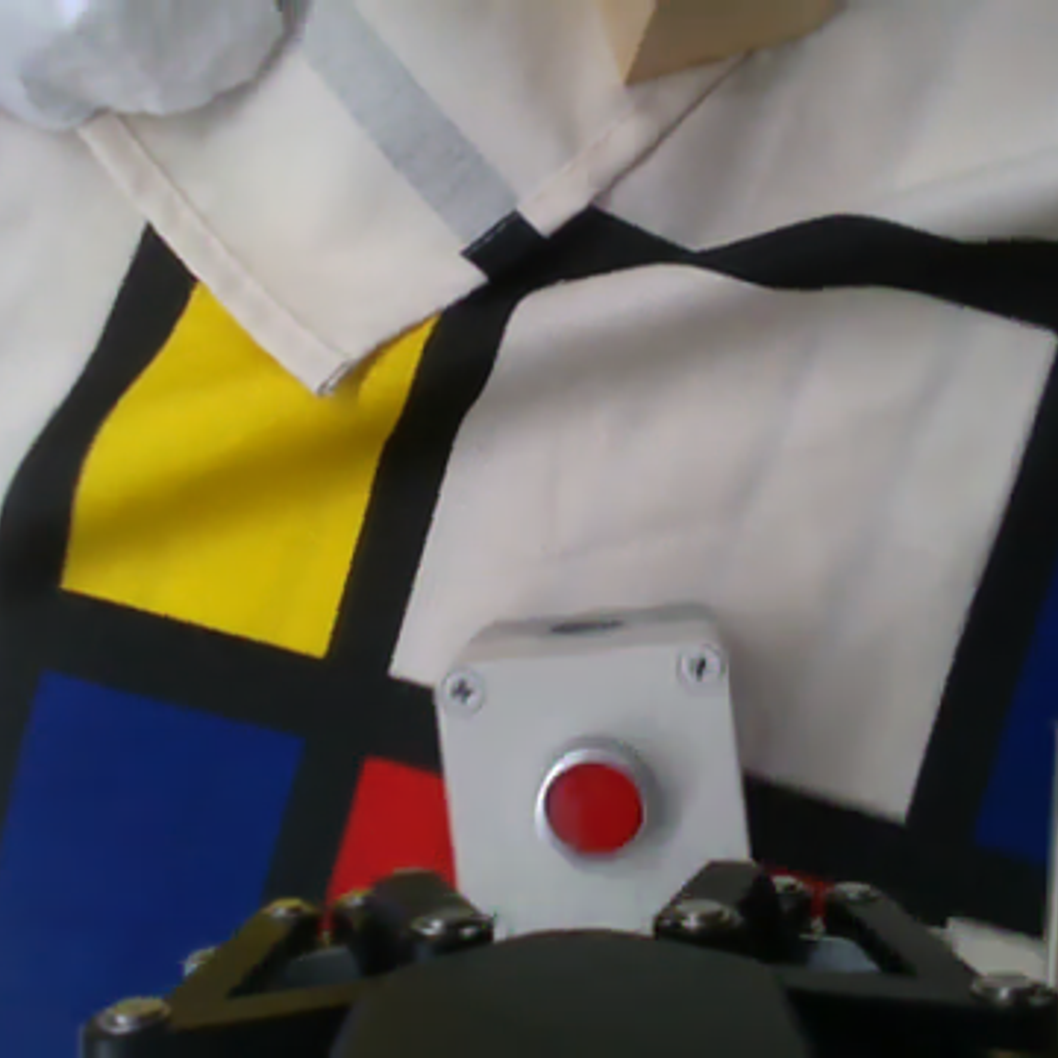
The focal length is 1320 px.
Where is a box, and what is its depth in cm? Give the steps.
Pixel: (589, 771)
Edges: (448, 788), (735, 760)
Size in pixels = sqrt((735 - 448)^2 + (788 - 760)^2) = 288 px
True size: about 7.2 cm
Depth = focal length * true size / size in pixels = 1320 * 7.2 / 288 = 33.0 cm
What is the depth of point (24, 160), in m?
0.40
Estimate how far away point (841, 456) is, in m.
0.41
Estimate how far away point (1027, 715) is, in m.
0.41
